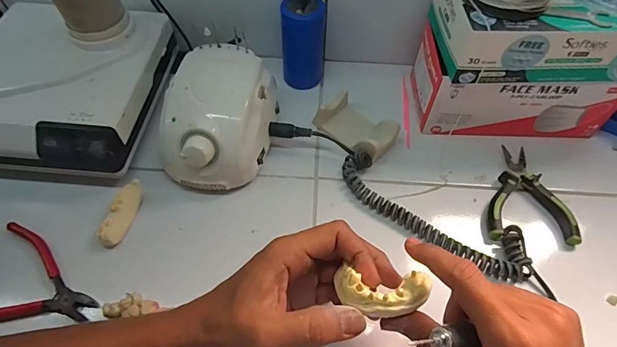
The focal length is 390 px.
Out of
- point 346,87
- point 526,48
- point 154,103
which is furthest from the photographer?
point 346,87

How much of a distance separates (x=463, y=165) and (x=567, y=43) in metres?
0.148

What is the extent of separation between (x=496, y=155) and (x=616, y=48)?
14.4 centimetres

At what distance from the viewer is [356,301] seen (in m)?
0.269

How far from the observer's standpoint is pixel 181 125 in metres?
0.373

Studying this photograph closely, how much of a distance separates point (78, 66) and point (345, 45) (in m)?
0.521

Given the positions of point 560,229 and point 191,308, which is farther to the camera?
point 560,229

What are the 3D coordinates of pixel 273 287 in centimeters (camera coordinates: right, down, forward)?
(-2.4, 8.0, 27.4)

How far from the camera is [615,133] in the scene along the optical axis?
17.72 inches

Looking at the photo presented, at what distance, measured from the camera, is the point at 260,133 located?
1.306 feet

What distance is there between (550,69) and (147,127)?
1.371ft

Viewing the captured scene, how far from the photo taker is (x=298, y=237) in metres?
0.288

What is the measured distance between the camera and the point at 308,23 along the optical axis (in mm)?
434

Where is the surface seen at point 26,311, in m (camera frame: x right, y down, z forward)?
(-0.236, 0.115, 0.326)

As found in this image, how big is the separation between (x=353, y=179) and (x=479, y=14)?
18.9 centimetres

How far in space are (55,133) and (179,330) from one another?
22.7cm

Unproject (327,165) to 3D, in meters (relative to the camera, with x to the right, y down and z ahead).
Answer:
(0.022, -0.009, 0.441)

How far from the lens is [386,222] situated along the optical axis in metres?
0.395

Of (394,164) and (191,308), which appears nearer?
(191,308)

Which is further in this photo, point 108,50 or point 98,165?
point 108,50

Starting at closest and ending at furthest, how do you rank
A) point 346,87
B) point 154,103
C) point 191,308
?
point 191,308, point 154,103, point 346,87

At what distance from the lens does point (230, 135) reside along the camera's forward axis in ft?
1.239

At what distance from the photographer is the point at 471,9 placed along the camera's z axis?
0.344 m
